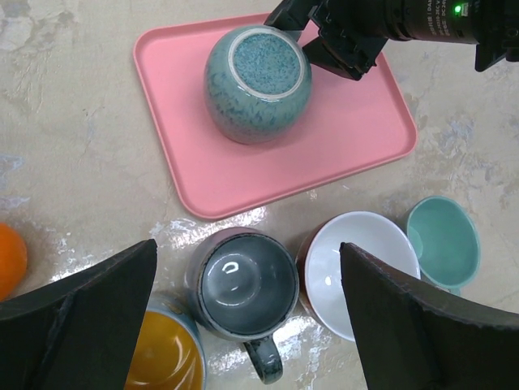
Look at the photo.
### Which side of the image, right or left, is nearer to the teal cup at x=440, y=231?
right

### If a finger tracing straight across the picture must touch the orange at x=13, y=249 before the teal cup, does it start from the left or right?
left

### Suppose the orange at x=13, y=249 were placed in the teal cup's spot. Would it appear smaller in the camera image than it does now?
yes

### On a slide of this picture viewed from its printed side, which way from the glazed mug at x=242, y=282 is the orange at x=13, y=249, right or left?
left

